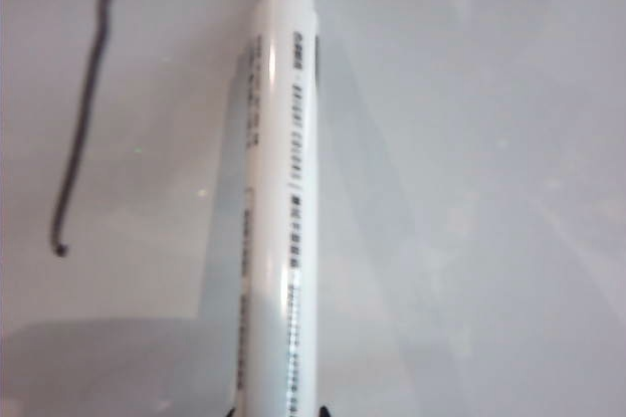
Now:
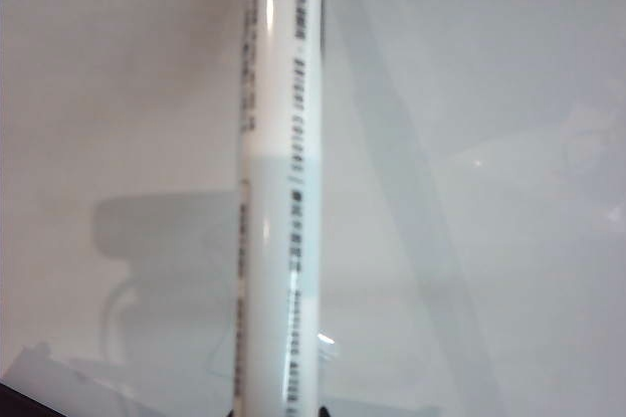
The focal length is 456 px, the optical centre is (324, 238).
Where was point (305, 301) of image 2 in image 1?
moved
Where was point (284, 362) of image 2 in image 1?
moved
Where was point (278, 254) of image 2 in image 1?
moved
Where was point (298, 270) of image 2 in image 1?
moved
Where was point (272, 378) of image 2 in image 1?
moved
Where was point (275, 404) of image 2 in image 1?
moved
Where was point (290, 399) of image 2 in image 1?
moved
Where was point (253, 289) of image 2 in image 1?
moved
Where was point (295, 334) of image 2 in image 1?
moved
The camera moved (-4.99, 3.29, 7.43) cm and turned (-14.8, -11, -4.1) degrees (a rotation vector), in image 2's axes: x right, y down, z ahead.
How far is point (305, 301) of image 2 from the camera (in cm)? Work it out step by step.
Same point in image 1: it moved, so can't triangulate
Depth by eye ≈ 8.0 cm
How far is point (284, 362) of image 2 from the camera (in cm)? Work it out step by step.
Same point in image 1: it moved, so can't triangulate
Depth by eye ≈ 7.7 cm
